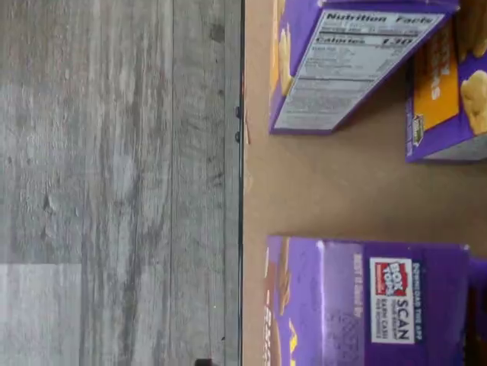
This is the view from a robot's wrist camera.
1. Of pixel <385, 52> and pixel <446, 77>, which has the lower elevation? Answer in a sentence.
Of pixel <385, 52> and pixel <446, 77>, pixel <446, 77> is lower.
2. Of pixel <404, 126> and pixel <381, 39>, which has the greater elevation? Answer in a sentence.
The one that's higher is pixel <381, 39>.
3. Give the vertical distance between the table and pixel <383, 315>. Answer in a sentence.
Relative to the table, the height of pixel <383, 315> is 204 millimeters.
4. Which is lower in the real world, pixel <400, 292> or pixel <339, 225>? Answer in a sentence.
Of pixel <400, 292> and pixel <339, 225>, pixel <339, 225> is lower.
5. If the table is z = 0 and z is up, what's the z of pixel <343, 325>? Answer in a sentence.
Measured up from the table, pixel <343, 325> is at 203 millimeters.
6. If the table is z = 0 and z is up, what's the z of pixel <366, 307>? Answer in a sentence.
Measured up from the table, pixel <366, 307> is at 203 millimeters.
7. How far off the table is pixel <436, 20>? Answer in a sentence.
Relative to the table, the height of pixel <436, 20> is 190 millimeters.
